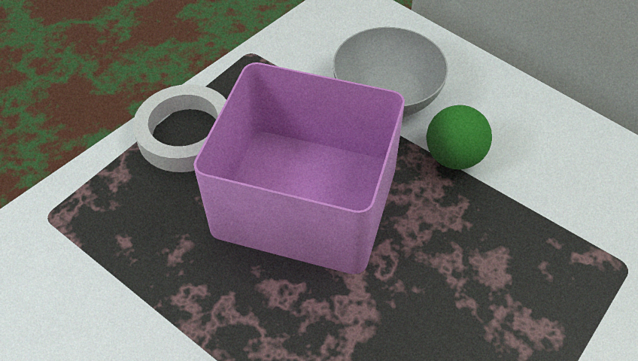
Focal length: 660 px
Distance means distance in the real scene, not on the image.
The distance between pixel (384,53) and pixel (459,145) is 187 mm.
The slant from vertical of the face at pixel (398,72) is 90°.
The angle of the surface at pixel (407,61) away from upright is 40°.
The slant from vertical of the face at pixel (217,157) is 0°.
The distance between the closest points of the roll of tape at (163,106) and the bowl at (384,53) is 120 mm.
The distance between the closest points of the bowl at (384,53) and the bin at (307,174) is 30 mm.
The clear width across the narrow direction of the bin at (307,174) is 143 mm.
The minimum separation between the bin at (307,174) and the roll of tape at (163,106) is 19 mm.
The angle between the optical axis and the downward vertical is 37°.
